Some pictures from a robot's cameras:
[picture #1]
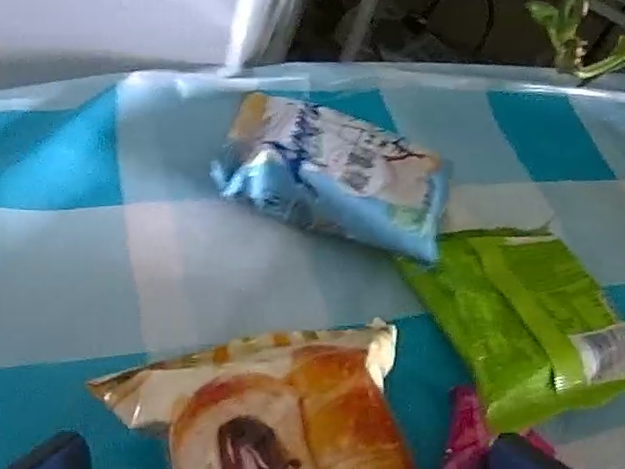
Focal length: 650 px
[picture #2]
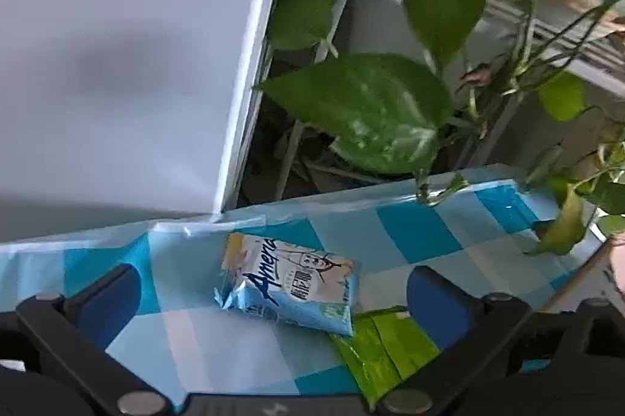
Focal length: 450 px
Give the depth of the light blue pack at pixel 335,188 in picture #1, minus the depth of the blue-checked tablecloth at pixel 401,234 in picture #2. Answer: -0.122 m.
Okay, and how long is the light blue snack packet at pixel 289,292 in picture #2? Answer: Approx. 0.077 m.
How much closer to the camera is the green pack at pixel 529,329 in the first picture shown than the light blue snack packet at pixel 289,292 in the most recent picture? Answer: 0.053 m.
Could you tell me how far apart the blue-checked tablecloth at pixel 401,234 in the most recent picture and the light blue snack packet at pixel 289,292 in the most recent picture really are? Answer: Approx. 0.122 m.
